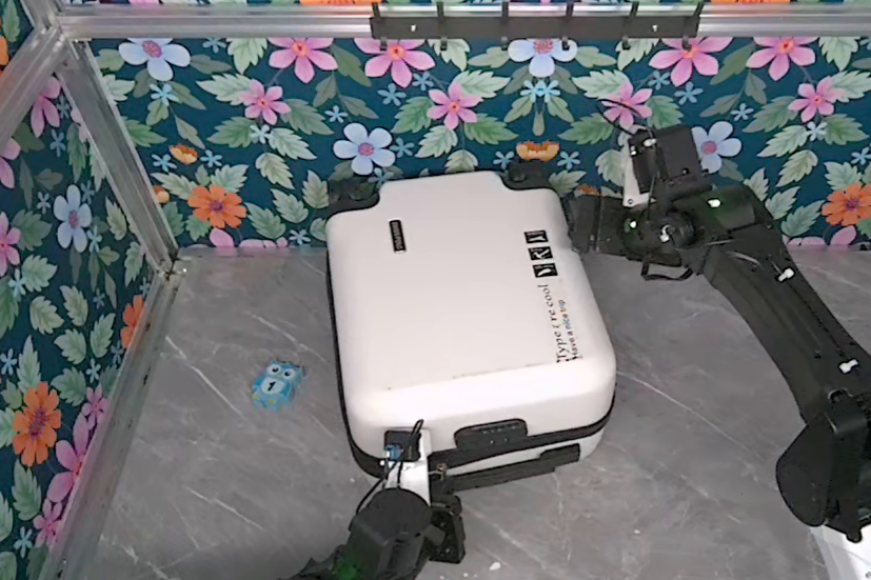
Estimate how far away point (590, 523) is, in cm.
93.8
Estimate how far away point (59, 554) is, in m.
0.96
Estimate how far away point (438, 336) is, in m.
0.86
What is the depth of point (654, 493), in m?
0.96
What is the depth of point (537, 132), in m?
1.10
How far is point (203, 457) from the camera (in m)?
1.00
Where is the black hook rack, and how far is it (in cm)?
(505, 25), 94.1 cm
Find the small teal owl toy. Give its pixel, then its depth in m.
(275, 388), 1.044 m
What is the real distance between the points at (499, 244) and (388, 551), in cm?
40.4
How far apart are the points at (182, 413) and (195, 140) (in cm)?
38.8
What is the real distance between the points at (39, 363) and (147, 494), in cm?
20.9
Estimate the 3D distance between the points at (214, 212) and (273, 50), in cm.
31.6
